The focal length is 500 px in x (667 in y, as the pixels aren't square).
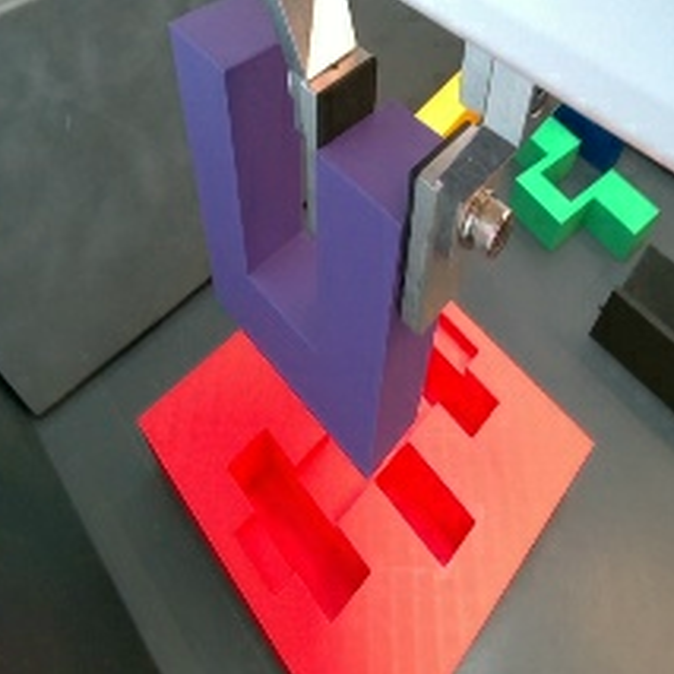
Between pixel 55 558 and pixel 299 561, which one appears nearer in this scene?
pixel 55 558

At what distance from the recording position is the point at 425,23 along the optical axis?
1.945ft

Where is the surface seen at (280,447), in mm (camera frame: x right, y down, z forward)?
(-39, 57, 342)

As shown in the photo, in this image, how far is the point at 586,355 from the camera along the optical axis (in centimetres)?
44.8

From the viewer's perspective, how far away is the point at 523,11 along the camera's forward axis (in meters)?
0.073

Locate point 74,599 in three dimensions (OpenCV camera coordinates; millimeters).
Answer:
(-157, 118, 295)

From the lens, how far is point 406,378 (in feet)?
0.577

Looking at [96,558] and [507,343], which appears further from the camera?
[507,343]

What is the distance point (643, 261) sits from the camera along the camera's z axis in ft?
1.531

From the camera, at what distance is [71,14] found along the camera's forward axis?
40.1 centimetres

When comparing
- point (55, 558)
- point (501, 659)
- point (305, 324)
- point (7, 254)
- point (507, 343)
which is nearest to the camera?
point (305, 324)

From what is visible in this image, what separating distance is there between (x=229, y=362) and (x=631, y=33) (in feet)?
1.087

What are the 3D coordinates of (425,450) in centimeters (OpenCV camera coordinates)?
(6.2, 5.9, 34.1)

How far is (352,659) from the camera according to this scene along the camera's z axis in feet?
0.915

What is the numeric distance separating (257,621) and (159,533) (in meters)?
0.107

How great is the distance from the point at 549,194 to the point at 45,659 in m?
0.500

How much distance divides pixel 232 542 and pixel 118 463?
0.439 feet

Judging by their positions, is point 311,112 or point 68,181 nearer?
point 311,112

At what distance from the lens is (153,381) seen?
42.3cm

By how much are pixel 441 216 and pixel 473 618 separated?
0.770ft

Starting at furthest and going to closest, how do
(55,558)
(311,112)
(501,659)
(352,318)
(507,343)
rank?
(507,343) → (501,659) → (55,558) → (352,318) → (311,112)

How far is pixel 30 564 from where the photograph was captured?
280 millimetres

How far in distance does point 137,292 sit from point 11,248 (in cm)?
9.5
